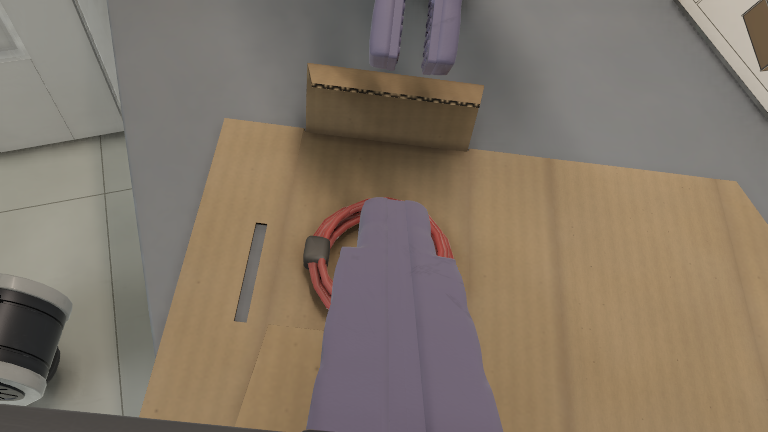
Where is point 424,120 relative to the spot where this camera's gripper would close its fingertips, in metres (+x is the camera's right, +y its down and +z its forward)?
(0.020, -0.058, 0.128)

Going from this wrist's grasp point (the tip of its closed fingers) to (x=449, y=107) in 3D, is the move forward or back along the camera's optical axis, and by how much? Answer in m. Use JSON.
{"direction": "forward", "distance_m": 0.121}

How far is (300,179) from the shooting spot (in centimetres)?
33.0

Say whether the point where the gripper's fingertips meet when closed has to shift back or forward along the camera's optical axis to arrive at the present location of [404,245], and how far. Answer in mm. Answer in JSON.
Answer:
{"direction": "back", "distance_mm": 41}

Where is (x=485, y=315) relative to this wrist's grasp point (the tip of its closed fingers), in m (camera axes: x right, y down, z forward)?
(0.047, 0.043, 0.090)

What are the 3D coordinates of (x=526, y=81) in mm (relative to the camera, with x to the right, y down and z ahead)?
(90, -85, 386)

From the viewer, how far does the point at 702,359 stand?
0.974ft

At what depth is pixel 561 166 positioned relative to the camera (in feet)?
1.151

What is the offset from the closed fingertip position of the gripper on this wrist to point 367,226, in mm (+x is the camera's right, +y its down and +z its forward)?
(-7, -3, -30)

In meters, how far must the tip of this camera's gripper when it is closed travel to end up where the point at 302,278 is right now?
0.104

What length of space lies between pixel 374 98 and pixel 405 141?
33mm

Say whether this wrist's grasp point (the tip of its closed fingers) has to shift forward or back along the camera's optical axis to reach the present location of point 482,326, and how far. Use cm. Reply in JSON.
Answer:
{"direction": "forward", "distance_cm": 8.7}

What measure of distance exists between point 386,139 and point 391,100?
2.7 centimetres

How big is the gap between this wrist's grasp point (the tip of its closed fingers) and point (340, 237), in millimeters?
108

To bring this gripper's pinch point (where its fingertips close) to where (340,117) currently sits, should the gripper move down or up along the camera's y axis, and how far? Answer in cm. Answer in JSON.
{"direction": "up", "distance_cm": 6.0}

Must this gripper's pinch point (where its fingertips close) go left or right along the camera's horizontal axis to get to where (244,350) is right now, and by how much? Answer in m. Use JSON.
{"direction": "left", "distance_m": 0.066}

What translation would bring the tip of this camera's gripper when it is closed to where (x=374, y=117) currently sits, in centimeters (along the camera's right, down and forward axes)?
(-0.8, -6.0, 12.9)

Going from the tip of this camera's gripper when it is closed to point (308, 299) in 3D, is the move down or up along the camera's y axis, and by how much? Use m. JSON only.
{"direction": "down", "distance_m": 0.035}

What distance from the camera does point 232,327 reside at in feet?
0.931

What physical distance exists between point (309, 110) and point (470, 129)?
0.089 metres
